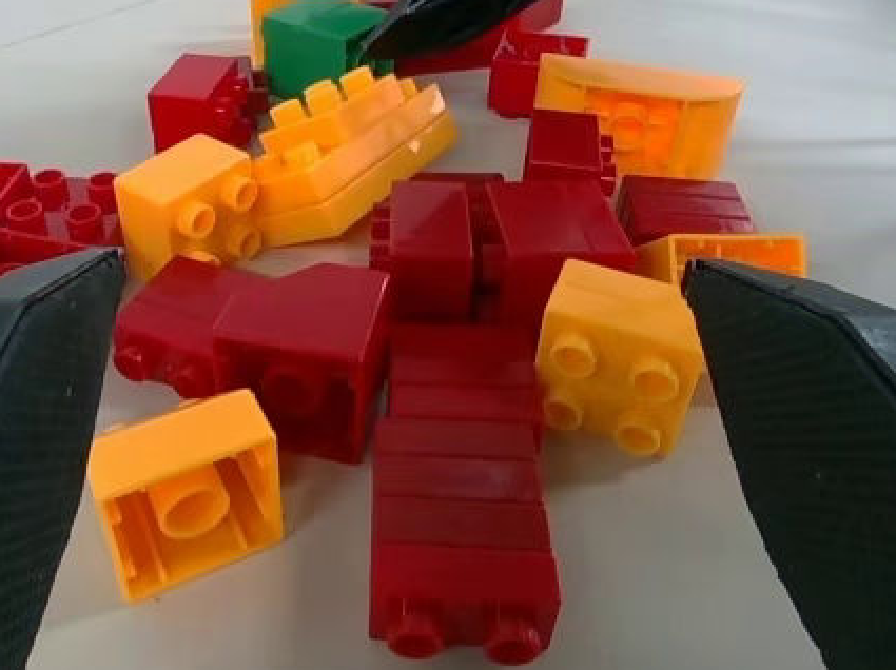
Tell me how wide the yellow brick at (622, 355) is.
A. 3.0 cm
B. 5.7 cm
A. 3.0 cm

